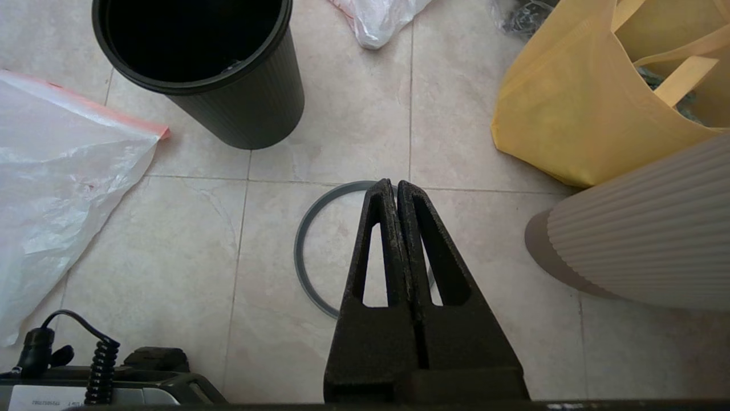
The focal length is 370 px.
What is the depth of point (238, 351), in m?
0.624
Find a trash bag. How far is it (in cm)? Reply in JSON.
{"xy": [77, 149], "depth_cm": 60.7}
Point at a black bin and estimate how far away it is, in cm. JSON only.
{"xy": [203, 50], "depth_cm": 65.6}
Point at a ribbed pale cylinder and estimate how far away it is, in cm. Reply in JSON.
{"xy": [640, 230], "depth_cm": 39.8}
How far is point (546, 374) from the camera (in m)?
0.607
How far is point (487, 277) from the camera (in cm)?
65.0
